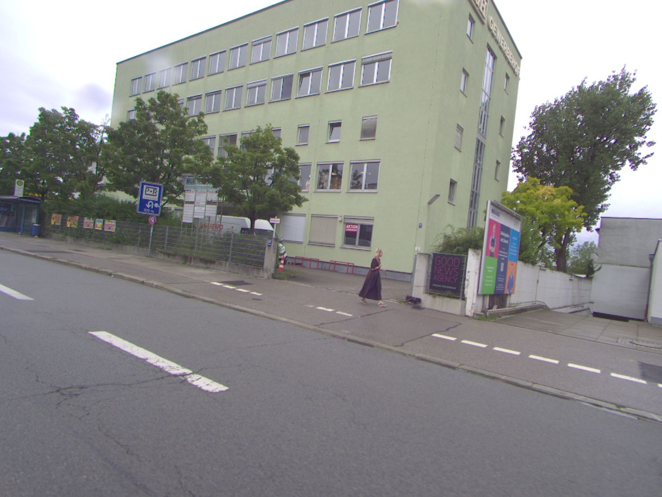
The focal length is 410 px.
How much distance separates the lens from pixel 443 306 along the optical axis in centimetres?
1222

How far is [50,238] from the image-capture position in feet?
98.0

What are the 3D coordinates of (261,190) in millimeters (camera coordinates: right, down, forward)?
(-2927, -2367, 17625)

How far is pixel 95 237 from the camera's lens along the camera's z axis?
25990mm

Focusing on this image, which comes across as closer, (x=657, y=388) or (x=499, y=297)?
(x=657, y=388)

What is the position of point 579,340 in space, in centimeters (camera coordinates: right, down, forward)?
(613, 217, 963)

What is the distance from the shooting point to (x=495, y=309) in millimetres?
12755

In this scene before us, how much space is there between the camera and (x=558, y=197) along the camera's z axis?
1902 centimetres

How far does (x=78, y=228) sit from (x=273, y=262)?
55.7 ft

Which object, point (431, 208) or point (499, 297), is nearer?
point (499, 297)

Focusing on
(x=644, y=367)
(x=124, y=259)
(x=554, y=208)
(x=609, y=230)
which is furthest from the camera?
(x=609, y=230)

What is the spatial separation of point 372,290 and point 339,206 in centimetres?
1454

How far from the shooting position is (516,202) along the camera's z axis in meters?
17.9

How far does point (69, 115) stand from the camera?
29846 mm

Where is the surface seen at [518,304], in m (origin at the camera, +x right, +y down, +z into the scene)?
(6.95, 1.99, 14.68)

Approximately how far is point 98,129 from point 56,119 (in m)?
3.20

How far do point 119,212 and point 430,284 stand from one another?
19.8 metres

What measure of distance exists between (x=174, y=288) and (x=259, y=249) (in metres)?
5.48

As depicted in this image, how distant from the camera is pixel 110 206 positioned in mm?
25611

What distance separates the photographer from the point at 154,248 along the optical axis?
22300 millimetres

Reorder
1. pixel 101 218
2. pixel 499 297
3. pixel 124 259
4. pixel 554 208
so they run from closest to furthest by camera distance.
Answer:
pixel 499 297, pixel 554 208, pixel 124 259, pixel 101 218

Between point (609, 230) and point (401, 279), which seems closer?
point (401, 279)

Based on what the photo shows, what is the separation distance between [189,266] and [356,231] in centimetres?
1034
